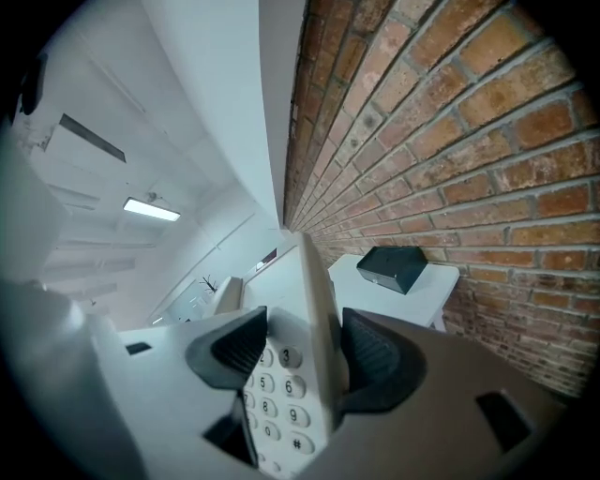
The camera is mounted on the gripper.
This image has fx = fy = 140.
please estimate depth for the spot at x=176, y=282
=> Depth: 115.5in.
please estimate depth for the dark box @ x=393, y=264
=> Depth: 16.8in.
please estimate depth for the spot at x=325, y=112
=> Depth: 12.8in.
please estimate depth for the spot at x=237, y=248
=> Depth: 127.6in.
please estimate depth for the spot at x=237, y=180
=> Depth: 129.0in.
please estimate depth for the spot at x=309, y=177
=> Depth: 27.9in.
